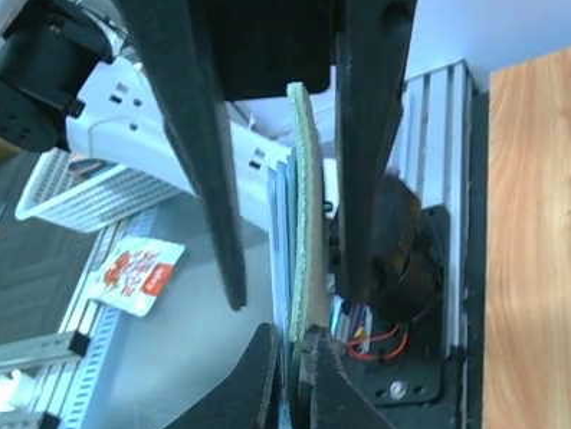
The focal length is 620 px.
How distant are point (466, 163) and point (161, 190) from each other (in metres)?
0.439

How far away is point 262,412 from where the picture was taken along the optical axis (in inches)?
3.54

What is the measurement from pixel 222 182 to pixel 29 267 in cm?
311.9

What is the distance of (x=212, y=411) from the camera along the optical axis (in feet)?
0.297

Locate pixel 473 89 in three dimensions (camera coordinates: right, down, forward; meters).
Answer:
(0.219, -0.143, 0.717)

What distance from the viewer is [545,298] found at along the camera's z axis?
1.565 feet

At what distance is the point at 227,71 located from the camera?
0.208 meters

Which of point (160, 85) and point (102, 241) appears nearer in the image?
point (160, 85)

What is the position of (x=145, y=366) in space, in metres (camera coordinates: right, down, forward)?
(-0.162, 0.178, 0.723)

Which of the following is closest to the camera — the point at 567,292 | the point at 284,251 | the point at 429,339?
the point at 284,251

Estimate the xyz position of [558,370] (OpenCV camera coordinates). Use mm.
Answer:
(202, 115, 437)

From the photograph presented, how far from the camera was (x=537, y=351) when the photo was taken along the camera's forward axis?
0.455 meters

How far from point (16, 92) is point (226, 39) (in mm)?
270

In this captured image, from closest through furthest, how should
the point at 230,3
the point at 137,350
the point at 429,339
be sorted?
the point at 230,3
the point at 429,339
the point at 137,350

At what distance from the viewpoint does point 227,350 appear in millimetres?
657

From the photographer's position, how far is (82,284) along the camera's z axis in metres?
0.913

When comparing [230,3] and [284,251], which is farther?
[230,3]

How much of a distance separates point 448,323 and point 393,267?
0.329 feet

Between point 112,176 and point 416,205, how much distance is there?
475 mm

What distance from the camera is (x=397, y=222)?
453 millimetres

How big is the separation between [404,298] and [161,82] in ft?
1.227

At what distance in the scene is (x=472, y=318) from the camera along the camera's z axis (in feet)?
1.687

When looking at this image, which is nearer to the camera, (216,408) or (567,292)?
(216,408)
